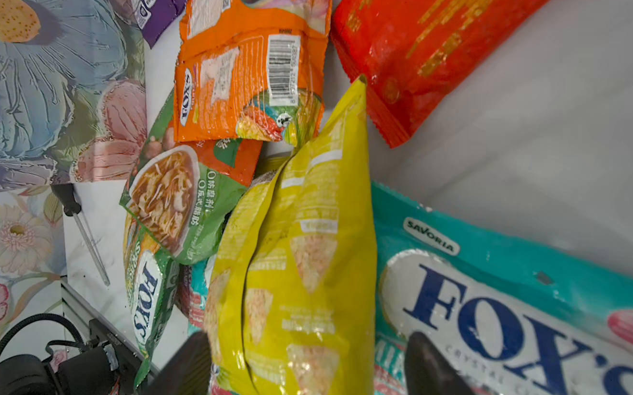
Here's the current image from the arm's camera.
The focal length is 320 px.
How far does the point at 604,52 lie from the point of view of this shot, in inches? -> 4.6
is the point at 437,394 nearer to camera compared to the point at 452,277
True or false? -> true
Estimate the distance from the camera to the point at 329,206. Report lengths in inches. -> 4.9
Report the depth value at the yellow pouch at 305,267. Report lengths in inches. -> 4.8
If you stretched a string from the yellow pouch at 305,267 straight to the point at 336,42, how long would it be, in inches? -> 4.7
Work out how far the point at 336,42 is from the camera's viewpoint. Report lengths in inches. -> 6.9
